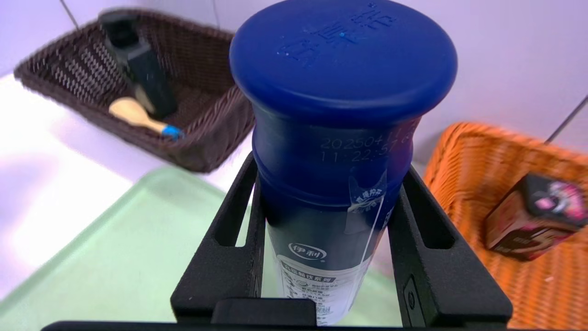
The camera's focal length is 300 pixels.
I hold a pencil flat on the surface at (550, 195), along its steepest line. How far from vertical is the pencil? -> 89°.
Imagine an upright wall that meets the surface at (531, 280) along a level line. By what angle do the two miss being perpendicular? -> 1°.
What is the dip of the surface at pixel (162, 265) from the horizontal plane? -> 1°.
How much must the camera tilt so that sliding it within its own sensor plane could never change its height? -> 41°.
